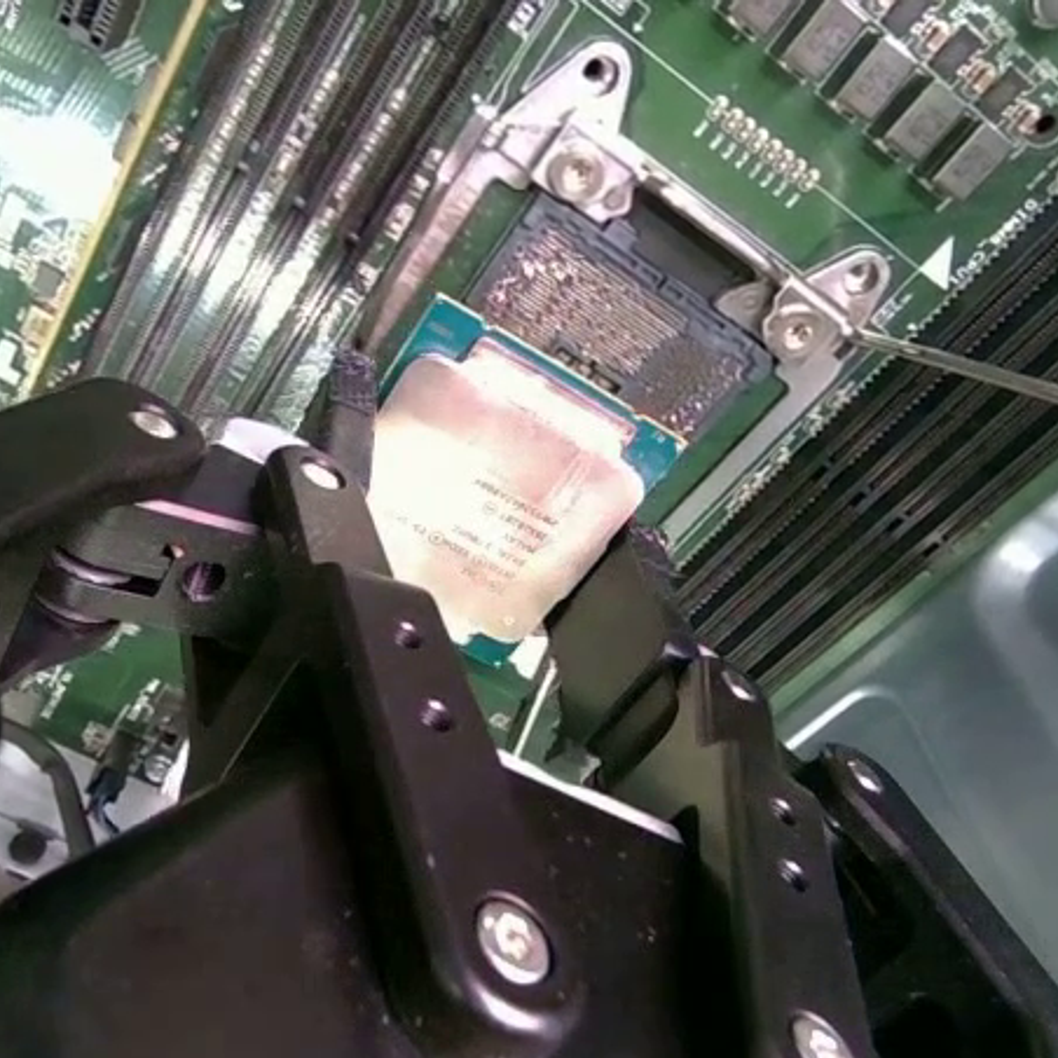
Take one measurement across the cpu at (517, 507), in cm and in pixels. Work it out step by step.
Actual size ≈ 4.2 cm
Opposite edges: (376, 413), (595, 559)
Apparent size = √((595 - 376)² + (559 - 413)²) = 263 px
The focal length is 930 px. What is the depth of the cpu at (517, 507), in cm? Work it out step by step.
Distance = focal length · actual size / apparent size = 930 · 4.2 / 263 = 14.9 cm
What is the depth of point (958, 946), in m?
0.091
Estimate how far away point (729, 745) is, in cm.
10.2
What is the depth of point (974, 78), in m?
0.137
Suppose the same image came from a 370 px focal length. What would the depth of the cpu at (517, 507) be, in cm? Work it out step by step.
Distance = focal length · actual size / apparent size = 370 · 4.2 / 263 = 5.9 cm
